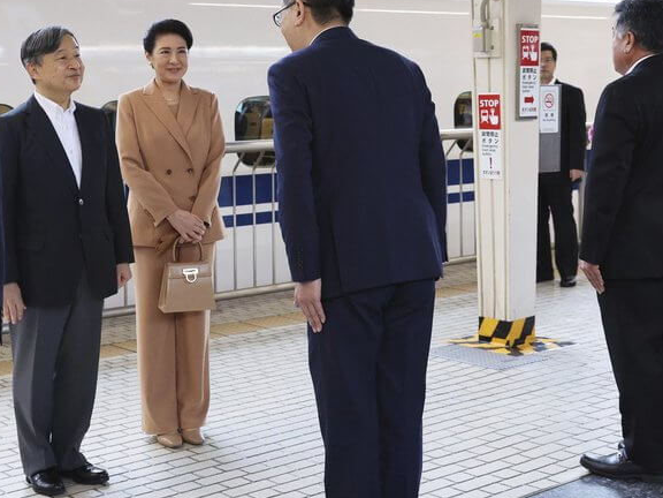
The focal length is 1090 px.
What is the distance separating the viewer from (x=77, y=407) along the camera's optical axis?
4.50 metres

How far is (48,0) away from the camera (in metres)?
7.28

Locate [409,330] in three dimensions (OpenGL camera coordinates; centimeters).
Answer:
(25, -26, -350)

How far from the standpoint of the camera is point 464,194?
983 cm

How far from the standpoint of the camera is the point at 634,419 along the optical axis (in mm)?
4449

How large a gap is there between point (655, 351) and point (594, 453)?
0.68 metres

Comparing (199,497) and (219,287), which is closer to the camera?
(199,497)

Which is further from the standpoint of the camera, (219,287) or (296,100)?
(219,287)

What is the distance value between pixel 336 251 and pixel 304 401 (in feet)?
8.55

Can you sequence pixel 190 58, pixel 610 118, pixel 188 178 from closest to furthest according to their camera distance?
pixel 610 118 → pixel 188 178 → pixel 190 58

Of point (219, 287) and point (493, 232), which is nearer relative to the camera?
point (493, 232)

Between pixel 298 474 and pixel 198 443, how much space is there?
2.13 feet

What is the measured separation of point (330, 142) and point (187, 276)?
174cm

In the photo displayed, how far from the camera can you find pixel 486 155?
6626 millimetres

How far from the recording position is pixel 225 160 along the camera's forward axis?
8.11 metres

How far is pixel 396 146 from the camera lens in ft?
11.2

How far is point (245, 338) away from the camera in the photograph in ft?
24.4

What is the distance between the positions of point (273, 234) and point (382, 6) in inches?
86.3

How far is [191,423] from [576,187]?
6693mm

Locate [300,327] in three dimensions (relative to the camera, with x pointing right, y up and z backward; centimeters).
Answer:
(-22, -56, -775)

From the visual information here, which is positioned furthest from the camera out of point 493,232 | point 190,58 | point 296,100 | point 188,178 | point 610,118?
point 190,58

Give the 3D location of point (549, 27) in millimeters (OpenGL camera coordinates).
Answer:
(2085, 2119, -10462)

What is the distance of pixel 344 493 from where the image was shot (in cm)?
339
